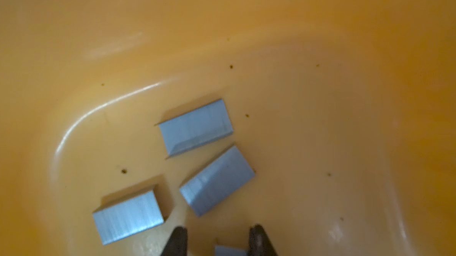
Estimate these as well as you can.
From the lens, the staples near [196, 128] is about 96 millimetres away.
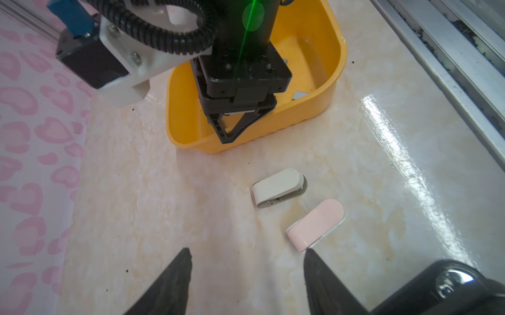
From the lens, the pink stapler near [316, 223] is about 171 millimetres away.
